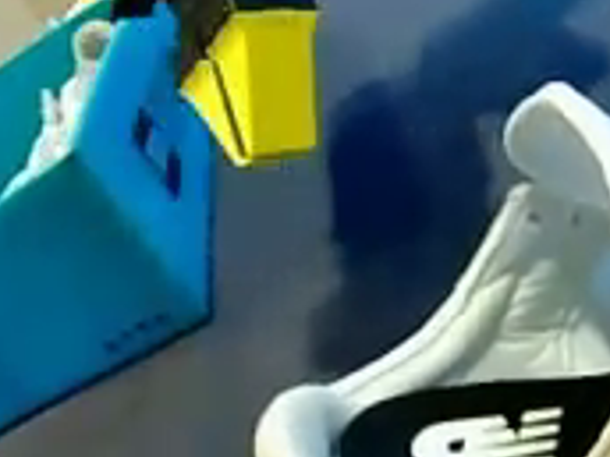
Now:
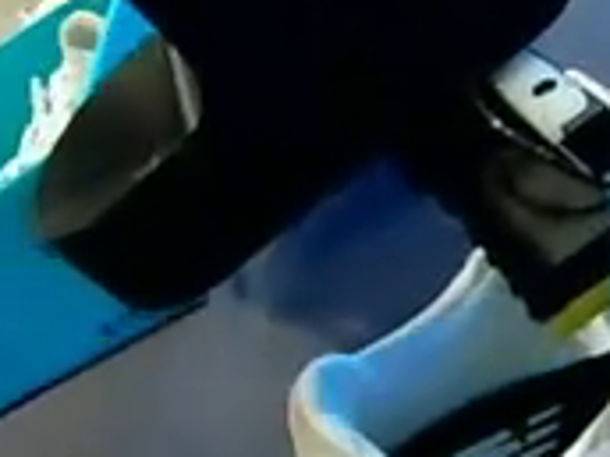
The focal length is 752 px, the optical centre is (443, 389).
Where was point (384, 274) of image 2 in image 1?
[390, 293]
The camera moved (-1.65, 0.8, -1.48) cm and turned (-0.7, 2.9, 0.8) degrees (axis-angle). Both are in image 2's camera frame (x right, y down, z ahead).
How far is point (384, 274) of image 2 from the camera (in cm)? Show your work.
Same point in image 1: (390, 293)
Lens distortion: small
Corrected for the turn = (390, 293) rotated by (0.7, -2.9, -0.8) degrees = (350, 284)
Disparity in x = 350 - 384 = -34 px
Pixels from centre = 350 - 443 = -93 px
Depth = (focal length * move right - pixels from centre * move ahead) / disparity = (752 * (-1.65) - (-93) * (-1.48)) / (-34) = (-1240.8 - 137.64) / (-34) = -1378.44 / (-34) = 40.5 cm
